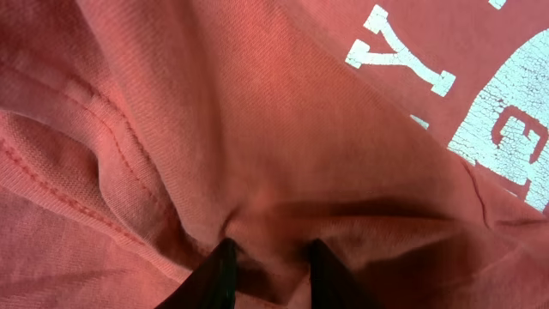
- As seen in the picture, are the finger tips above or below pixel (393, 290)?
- above
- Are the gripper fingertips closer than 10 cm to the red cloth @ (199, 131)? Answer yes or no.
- yes
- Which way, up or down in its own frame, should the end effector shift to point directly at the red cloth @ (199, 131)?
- up
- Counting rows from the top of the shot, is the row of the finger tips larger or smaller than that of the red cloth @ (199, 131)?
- larger
